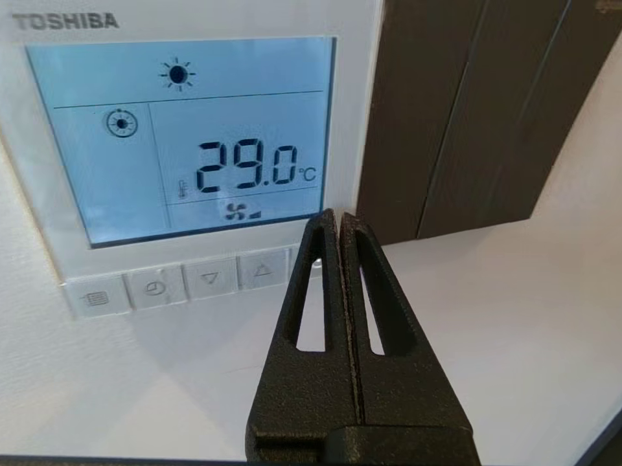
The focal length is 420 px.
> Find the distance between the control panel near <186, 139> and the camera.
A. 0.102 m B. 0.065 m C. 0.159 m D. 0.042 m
A.
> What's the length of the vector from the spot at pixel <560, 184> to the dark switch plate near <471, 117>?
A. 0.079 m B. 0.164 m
A.
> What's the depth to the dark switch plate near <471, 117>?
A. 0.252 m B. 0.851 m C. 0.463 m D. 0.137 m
D.
